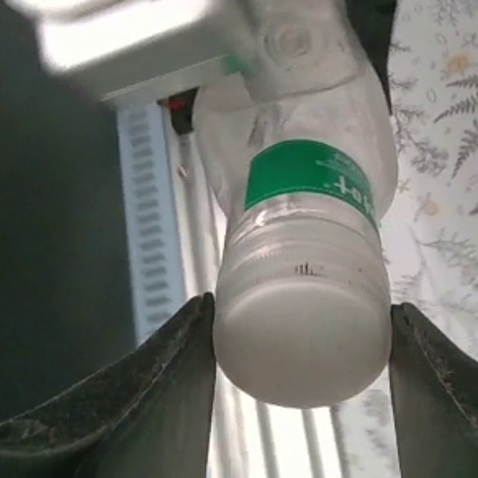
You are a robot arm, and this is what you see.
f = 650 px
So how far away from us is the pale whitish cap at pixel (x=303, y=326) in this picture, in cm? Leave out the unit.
13.5
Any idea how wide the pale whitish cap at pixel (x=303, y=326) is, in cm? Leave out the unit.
3.6
